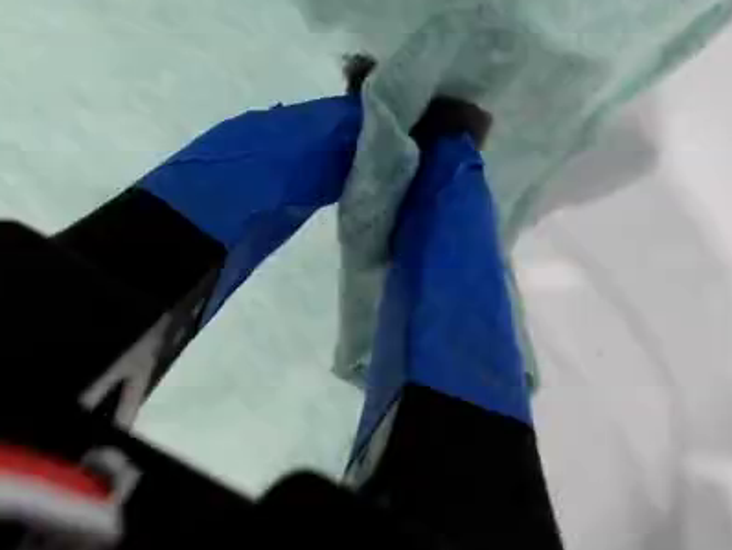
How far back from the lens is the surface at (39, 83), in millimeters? 290 mm from the camera.
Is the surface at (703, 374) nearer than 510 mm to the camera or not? Yes
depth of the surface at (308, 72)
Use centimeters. Close to 24.4 cm.
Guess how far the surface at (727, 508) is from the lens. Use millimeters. Looks like 265 mm.
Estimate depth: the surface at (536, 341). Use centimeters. About 26.0 cm from the camera.
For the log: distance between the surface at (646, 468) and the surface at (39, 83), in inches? 8.7 in
